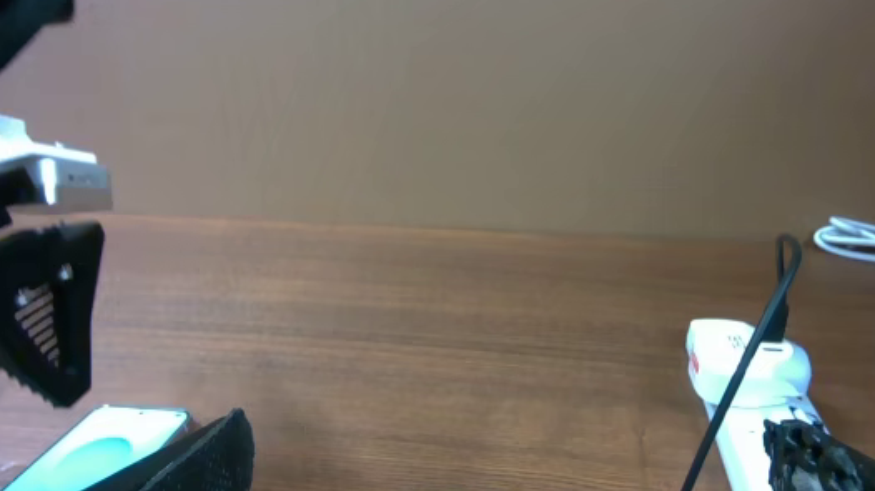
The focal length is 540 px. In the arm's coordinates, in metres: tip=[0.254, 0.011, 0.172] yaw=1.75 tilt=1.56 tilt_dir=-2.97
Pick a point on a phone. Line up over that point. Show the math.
Phone: pixel (122, 431)
Where the gripper would land: below the picture
Error right in the picture ≈ -0.240 m
Error up in the picture ≈ 0.182 m
Picture right, in the arm's axes = (cos(yaw), sin(yaw)) = (cos(1.75), sin(1.75)) = (-0.178, 0.984)
Picture up, in the arm's axes = (-sin(yaw), cos(yaw)) = (-0.984, -0.178)
Move = error right * picture right + error up * picture up = -0.240 * (-0.178, 0.984) + 0.182 * (-0.984, -0.178) = (-0.136, -0.269) m
New position = tip + move = (0.254, 0.011) + (-0.136, -0.269) = (0.118, -0.258) m
Distance to move = sqrt((-0.136)^2 + (-0.269)^2) = 0.301 m
Lined up before moving (within 0.02 m)? 0.301 >= 0.02, so no
